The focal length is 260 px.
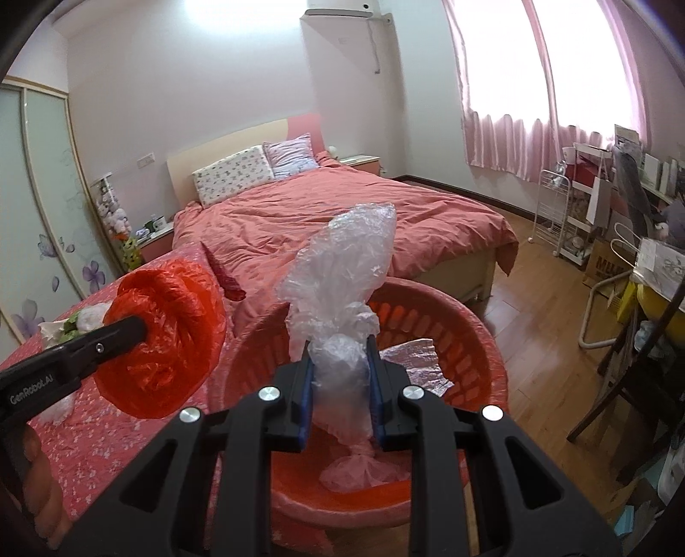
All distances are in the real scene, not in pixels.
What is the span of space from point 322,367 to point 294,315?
29mm

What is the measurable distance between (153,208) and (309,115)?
1755 millimetres

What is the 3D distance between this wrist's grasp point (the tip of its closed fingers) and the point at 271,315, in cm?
19.4

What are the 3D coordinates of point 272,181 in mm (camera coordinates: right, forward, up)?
(-576, 2088, 848)

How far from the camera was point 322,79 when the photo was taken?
2.108m

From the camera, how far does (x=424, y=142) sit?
8.368ft

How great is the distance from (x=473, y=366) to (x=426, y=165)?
9.700ft

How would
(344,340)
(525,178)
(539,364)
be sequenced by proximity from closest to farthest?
(344,340) < (539,364) < (525,178)

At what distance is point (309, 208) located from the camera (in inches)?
54.48

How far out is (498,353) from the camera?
197mm

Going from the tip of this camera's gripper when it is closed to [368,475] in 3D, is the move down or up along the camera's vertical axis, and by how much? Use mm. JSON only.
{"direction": "down", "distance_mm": 260}

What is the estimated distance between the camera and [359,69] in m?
2.190

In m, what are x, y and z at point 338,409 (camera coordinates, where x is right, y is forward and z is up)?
(-0.001, 0.098, -0.052)

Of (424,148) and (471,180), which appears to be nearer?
(471,180)

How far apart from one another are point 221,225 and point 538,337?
1.804 meters

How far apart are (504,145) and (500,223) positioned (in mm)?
1399

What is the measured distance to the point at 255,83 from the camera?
1.863 metres

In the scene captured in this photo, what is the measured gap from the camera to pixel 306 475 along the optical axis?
29.1 cm

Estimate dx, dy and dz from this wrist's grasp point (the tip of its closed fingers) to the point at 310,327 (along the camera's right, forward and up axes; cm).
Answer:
(-1.4, -1.9, 1.7)

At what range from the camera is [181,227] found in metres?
1.656

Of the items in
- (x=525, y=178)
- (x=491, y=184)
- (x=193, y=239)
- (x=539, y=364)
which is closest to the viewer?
(x=539, y=364)

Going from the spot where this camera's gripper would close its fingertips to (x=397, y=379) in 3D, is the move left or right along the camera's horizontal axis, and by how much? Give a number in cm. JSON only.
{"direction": "right", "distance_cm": 1.9}

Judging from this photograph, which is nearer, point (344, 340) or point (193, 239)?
point (344, 340)

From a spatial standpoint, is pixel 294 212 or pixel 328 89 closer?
pixel 294 212

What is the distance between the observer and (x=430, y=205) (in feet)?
3.551

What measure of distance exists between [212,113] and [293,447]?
2.626 metres

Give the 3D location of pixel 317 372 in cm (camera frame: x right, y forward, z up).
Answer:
(-0.9, 9.8, -3.6)
